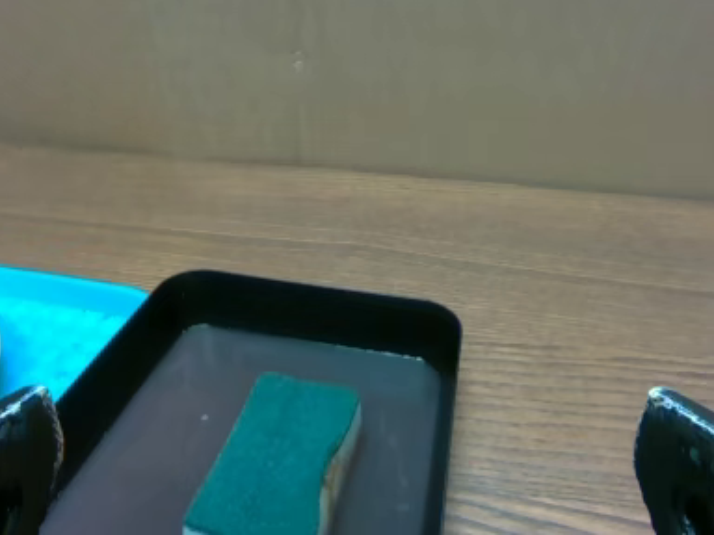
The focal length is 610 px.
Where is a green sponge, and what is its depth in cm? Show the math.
Position in the image: (272, 482)
Endpoints: (223, 447), (340, 485)
Size in pixels = √((340 - 223)² + (485 - 447)²) = 123 px
Physical size ≈ 5.5 cm
Depth = focal length · physical size / size in pixels = 610 · 5.5 / 123 = 27.3 cm
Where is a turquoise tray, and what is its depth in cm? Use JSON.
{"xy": [58, 313], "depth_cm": 41.2}
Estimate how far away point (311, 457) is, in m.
0.27
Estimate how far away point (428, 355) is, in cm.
36.2
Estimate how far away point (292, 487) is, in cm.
25.5
